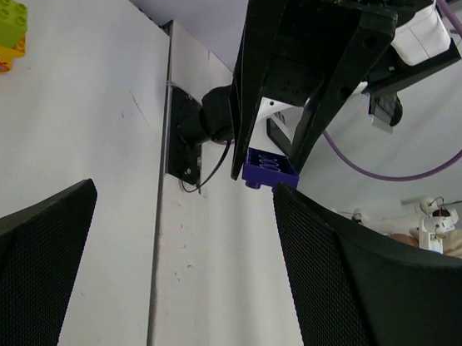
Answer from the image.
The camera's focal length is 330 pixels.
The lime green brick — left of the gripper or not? Yes
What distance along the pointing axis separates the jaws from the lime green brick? 21.5 centimetres
